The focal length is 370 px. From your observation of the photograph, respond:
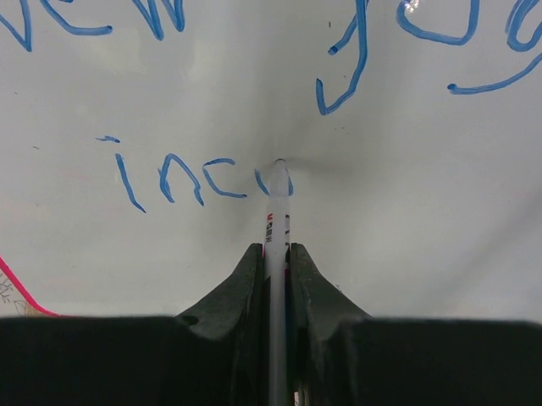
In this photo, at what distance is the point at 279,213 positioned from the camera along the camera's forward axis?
0.146 m

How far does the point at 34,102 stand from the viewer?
0.544 ft

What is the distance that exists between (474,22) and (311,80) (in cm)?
6.3

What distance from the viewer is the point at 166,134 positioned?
175 millimetres

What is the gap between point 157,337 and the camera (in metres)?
0.031

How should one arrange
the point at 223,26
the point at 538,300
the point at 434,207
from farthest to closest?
the point at 538,300
the point at 434,207
the point at 223,26

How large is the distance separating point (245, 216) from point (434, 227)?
10.9cm

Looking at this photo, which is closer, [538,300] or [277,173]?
[277,173]

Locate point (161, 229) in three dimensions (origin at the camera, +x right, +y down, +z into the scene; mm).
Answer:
(-66, 16, 222)

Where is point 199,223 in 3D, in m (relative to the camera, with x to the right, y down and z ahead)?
(-0.042, 0.012, 0.216)

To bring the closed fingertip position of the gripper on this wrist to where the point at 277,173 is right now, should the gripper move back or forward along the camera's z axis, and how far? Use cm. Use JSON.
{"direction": "forward", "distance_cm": 3.0}

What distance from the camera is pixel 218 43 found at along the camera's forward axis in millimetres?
144

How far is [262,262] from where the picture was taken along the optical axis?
0.376 ft

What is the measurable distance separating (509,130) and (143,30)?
0.161m

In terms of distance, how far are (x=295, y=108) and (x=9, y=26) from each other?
0.382 feet

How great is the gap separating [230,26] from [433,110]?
0.301ft

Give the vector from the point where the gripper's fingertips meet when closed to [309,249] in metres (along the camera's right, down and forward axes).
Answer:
(0.022, 0.009, 0.078)

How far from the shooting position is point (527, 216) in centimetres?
19.8

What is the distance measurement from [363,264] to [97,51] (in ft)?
0.610

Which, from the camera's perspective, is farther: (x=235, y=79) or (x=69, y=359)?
(x=235, y=79)

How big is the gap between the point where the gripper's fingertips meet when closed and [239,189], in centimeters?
5.8

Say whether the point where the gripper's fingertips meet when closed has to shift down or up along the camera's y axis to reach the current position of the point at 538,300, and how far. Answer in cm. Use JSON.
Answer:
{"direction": "down", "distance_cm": 5.0}

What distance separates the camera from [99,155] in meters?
0.185

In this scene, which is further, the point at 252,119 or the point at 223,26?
the point at 252,119

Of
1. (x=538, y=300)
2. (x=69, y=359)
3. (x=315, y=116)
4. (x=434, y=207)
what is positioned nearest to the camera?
(x=69, y=359)

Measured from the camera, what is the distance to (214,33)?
0.464 ft

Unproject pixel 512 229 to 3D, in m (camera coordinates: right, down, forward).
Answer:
(0.139, 0.015, 0.206)
